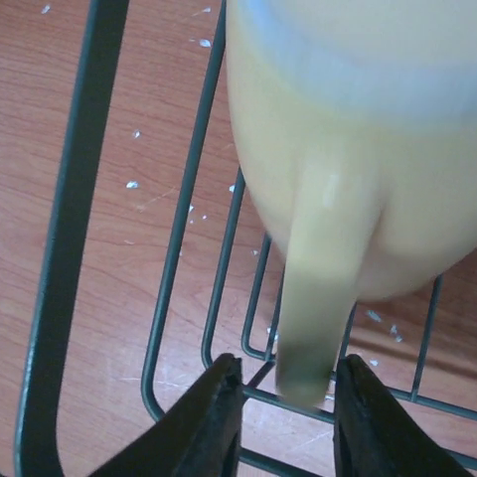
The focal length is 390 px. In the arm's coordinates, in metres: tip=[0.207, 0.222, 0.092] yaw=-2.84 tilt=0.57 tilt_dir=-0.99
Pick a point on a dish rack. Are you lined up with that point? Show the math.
Dish rack: pixel (37, 457)
Where the gripper would land: (325, 317)
Offset right in the picture: about -0.044 m
Offset up in the picture: about -0.011 m
Picture right, in the arm's axes = (cos(yaw), sin(yaw)) = (cos(-2.84), sin(-2.84)) = (-0.955, -0.297)
Picture up, in the arm's axes = (-sin(yaw), cos(yaw)) = (0.297, -0.955)
Move = offset right * picture right + offset up * picture up = -0.044 * (-0.955, -0.297) + (-0.011) * (0.297, -0.955) = (0.039, 0.024) m
Goal = tip + move = (0.207, 0.222) + (0.039, 0.024) = (0.246, 0.246) m
Distance to move = sqrt(0.039^2 + 0.024^2) = 0.046 m
Lined up (within 0.02 m)? 0.046 >= 0.02, so no
